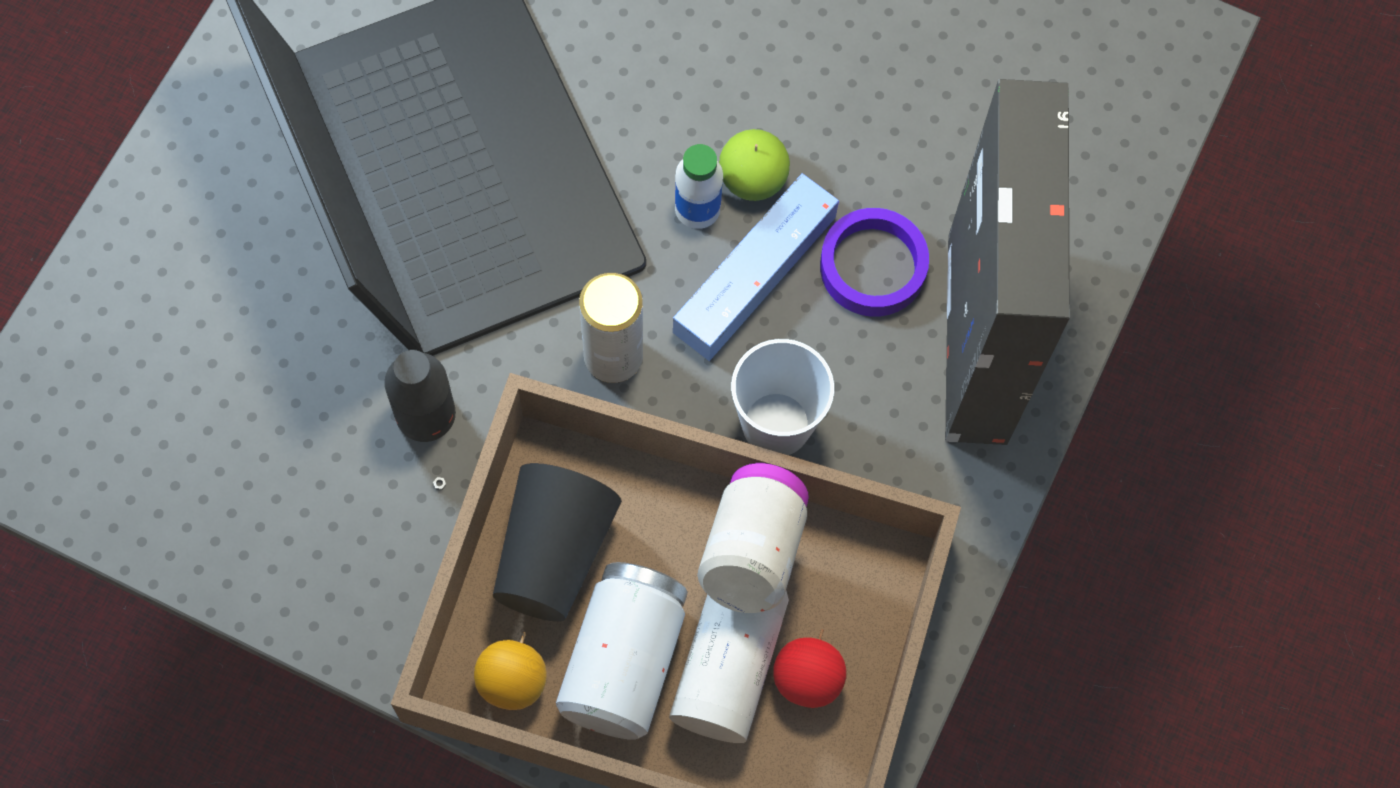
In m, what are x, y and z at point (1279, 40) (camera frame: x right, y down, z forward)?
(0.790, -0.482, 2.947)

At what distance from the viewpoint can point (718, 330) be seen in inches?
75.08

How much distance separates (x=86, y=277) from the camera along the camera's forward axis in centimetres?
195.2

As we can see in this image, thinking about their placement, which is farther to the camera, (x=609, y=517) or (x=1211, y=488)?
(x=1211, y=488)

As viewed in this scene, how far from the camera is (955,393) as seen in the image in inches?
73.22

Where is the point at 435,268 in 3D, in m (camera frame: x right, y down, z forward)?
(-0.238, -0.113, 1.948)

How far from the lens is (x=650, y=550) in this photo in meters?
1.875

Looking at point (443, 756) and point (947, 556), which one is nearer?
point (947, 556)

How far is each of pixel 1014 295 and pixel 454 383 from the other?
21.46 inches

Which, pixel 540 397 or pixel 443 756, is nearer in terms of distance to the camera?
pixel 540 397

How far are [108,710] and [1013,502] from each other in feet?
4.090

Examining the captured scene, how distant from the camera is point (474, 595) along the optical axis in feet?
6.095

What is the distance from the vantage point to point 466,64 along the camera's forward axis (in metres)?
2.019

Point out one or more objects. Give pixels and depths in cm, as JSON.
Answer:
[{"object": "laptop", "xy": [445, 167], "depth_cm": 198.2}]

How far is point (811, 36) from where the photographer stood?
2051 millimetres

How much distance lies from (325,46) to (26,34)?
41.65 inches

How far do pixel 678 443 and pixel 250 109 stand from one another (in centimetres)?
52.9

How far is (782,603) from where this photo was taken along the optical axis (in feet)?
5.941
